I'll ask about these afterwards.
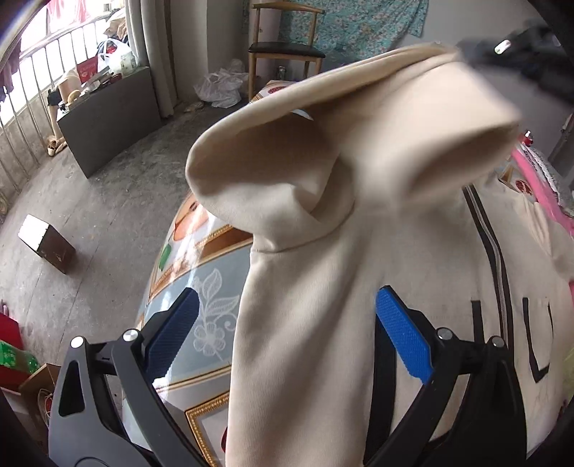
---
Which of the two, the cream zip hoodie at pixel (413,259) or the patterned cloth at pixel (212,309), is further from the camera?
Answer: cream zip hoodie
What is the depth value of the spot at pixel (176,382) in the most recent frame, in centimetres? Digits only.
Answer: 10.2
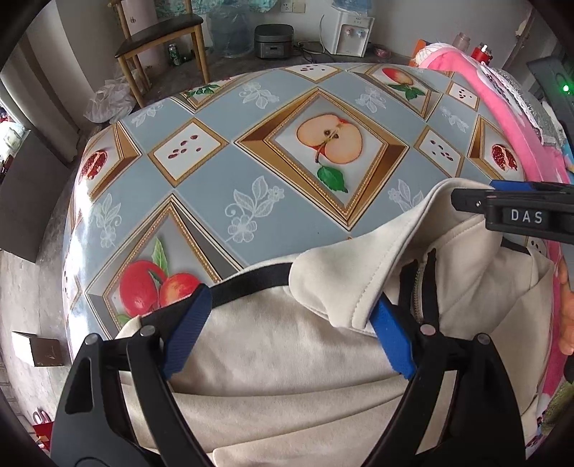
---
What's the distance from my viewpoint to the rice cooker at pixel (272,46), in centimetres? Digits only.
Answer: 95.4
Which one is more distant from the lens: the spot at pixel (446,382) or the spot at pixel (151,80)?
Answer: spot at pixel (151,80)
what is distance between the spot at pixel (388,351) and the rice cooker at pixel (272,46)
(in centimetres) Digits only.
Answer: 141.6
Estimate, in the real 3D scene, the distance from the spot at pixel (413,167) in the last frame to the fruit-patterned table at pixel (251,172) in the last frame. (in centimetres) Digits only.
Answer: 16.5
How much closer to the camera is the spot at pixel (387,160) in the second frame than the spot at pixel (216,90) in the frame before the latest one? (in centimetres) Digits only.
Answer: 95.4
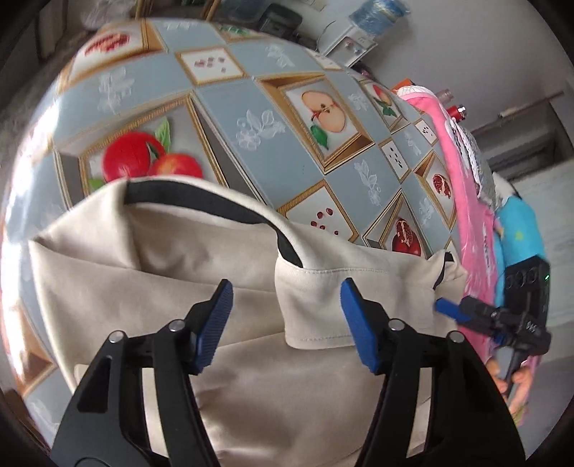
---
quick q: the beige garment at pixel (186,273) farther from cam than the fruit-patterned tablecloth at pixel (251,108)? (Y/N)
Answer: N
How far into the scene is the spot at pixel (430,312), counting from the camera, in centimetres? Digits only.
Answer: 20.4
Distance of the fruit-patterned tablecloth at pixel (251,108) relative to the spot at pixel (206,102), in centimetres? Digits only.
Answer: 4.4
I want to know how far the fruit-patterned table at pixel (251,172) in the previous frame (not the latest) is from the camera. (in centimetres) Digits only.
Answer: 18.6
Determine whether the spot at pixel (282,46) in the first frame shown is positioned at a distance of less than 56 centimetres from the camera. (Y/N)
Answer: N
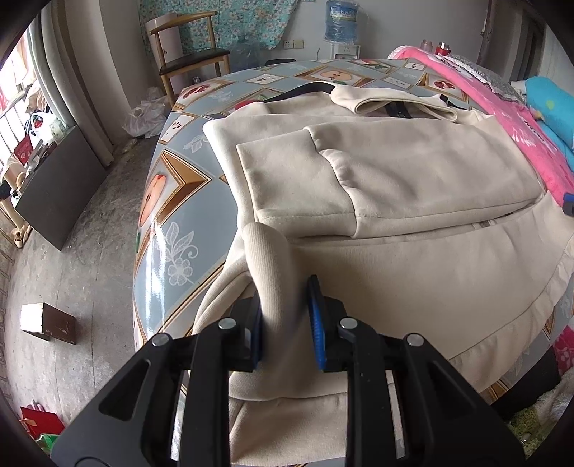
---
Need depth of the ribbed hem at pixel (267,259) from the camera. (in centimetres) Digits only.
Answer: 10.2
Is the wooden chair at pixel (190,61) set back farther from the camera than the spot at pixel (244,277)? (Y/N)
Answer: Y
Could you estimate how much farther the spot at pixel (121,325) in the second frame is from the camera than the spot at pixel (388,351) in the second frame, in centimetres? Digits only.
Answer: 5.2
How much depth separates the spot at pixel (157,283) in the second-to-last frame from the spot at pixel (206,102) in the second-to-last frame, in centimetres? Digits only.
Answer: 5.9
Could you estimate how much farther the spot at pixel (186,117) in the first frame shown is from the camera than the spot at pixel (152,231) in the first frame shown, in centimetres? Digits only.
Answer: 43.3
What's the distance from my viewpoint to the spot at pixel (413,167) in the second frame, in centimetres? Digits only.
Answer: 19.9
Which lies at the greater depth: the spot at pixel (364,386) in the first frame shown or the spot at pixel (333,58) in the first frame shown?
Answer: spot at pixel (333,58) in the first frame shown
